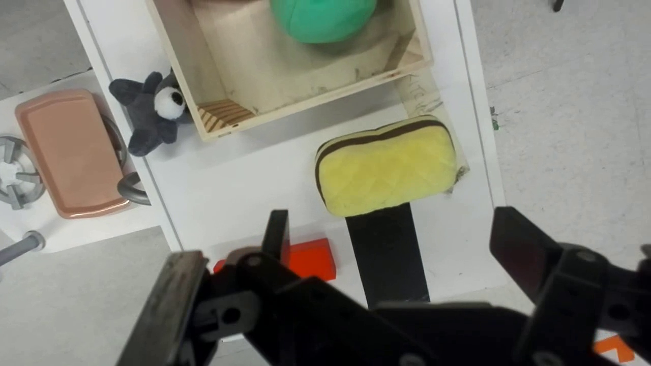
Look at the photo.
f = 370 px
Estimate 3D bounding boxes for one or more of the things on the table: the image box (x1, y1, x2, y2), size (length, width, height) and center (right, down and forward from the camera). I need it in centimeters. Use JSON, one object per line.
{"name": "yellow plush toy", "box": [315, 116, 457, 217], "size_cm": [8.3, 4.7, 4.8], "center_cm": [3.7, -1.4, 24.4]}

